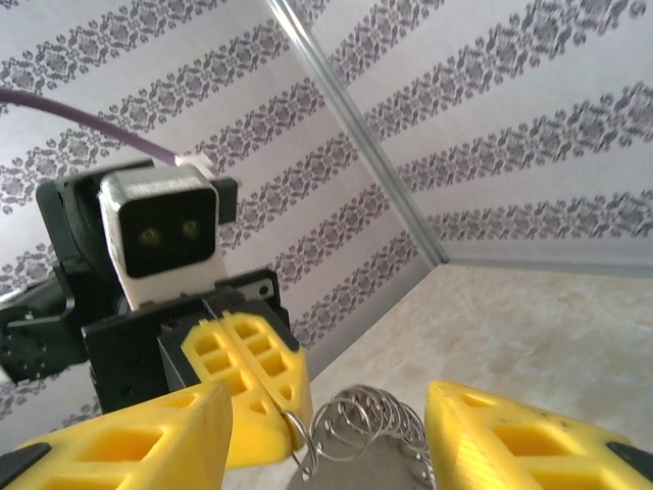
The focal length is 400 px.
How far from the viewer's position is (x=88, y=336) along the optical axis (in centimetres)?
16.7

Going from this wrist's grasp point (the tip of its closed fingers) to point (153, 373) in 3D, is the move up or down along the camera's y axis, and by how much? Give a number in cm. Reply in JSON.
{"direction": "down", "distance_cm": 2.3}

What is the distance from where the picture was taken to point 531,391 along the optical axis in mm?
477

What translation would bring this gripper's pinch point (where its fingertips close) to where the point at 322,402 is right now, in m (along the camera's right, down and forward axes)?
(-0.008, 0.241, 0.627)

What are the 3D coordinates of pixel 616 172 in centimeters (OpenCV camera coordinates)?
(37.4, -10.0, 51.2)

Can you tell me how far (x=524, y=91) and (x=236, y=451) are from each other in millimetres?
580

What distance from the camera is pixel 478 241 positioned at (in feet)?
2.716

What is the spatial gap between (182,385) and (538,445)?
0.412 feet

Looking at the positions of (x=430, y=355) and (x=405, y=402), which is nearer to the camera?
(x=405, y=402)

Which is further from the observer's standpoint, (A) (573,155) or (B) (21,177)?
(B) (21,177)

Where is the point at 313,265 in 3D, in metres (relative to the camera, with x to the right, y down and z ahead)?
(-0.028, 0.036, 0.870)

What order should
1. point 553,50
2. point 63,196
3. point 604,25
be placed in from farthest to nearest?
point 553,50 > point 604,25 > point 63,196

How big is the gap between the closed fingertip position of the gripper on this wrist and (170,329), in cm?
11.0

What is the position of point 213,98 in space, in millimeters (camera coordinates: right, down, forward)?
(-221, -295, 782)

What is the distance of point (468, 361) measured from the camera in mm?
585

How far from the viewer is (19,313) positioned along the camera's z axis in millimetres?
253

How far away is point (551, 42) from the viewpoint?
48.0 cm

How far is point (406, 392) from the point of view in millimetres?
611

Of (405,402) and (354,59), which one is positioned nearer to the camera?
(405,402)

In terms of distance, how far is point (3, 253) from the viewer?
0.659 m

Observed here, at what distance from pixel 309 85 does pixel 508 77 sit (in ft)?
1.427

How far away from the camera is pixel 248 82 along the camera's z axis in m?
0.807

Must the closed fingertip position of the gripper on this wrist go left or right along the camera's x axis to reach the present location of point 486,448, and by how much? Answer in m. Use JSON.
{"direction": "right", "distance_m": 0.024}

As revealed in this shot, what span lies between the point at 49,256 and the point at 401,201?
2.307ft

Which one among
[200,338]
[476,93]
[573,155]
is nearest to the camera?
[200,338]

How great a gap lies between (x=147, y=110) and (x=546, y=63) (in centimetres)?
65.3

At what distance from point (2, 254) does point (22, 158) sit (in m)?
0.164
